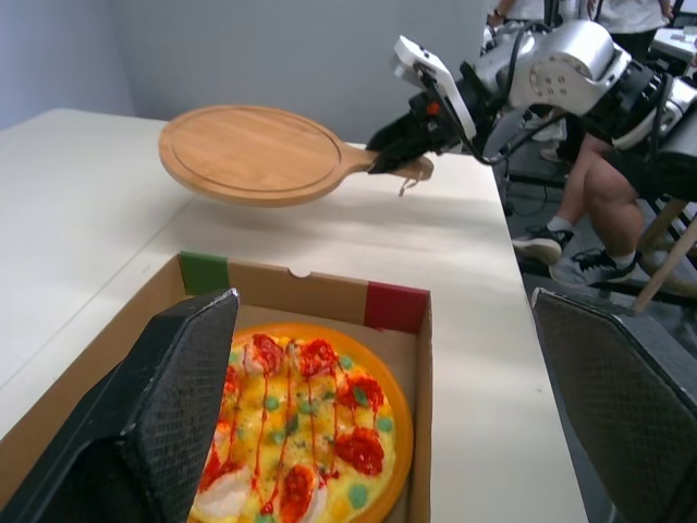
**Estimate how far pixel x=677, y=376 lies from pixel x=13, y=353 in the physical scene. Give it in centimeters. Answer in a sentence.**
Between pixel x=13, y=353 and pixel x=677, y=376, the distance is 40.6 cm.

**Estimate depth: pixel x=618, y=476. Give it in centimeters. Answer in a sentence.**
Measured from the camera, pixel x=618, y=476 is 7.2 cm away.

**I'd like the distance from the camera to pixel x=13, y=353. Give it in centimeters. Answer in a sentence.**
In camera coordinates, pixel x=13, y=353 has a depth of 32.1 cm.

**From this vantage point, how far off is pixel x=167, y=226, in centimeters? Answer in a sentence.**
The range from the camera to pixel x=167, y=226 is 47.8 cm.

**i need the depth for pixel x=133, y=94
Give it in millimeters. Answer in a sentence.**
Pixel x=133, y=94 sits 856 mm from the camera.

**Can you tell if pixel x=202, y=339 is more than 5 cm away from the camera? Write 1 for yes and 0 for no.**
1

